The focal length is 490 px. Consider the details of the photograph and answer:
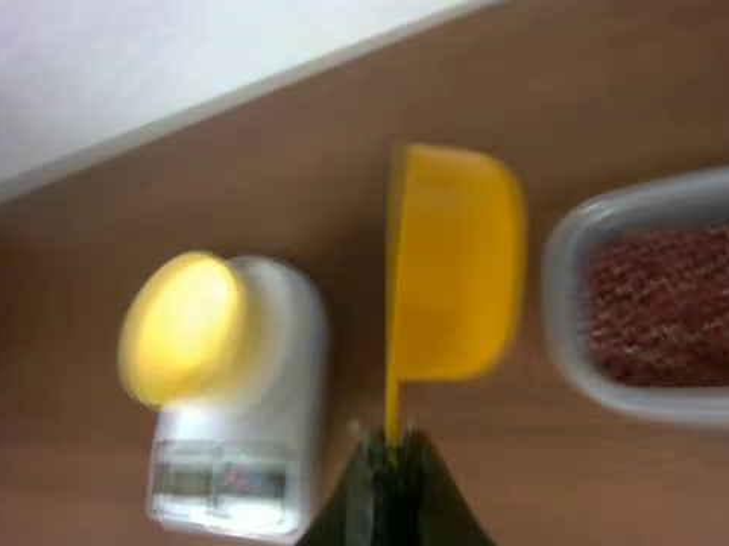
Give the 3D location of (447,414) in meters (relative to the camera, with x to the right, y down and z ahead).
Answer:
(0.059, 0.099, 0.341)

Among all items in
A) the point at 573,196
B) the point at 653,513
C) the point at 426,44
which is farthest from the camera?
the point at 426,44

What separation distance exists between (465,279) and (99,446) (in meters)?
0.541

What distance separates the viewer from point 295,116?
56.7 cm

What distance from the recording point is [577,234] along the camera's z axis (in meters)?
0.263

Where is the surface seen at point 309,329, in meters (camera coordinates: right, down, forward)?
(-0.043, 0.046, 0.402)

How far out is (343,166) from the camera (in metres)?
0.495

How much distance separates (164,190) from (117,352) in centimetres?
21.2

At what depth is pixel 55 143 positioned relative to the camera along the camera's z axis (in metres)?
0.767

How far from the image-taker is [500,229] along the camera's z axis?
106 mm

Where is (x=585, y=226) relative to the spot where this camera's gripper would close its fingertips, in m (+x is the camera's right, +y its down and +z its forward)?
(0.115, -0.060, 0.168)

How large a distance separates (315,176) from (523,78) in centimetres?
22.1

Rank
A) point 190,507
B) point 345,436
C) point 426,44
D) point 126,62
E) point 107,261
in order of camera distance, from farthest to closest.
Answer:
point 107,261 > point 126,62 > point 426,44 > point 190,507 > point 345,436

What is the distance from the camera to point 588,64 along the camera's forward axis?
390mm

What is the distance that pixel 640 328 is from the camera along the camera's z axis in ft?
0.831

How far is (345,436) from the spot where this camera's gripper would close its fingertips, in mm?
297

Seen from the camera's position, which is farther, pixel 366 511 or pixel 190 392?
pixel 190 392

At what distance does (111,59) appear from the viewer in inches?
23.67

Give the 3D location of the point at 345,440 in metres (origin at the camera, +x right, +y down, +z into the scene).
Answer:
(-0.013, 0.127, 0.376)

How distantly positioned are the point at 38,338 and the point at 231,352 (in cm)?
45.5

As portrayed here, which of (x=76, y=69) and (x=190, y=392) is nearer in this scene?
(x=190, y=392)

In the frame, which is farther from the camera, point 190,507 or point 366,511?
point 190,507

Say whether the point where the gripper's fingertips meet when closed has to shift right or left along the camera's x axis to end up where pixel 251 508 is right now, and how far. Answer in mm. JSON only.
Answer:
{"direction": "left", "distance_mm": 91}

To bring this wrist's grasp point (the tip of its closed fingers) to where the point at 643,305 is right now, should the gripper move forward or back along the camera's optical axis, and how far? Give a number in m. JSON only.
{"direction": "forward", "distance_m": 0.162}

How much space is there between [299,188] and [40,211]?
0.542 meters

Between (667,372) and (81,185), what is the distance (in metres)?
0.816

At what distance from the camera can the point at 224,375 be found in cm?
36.1
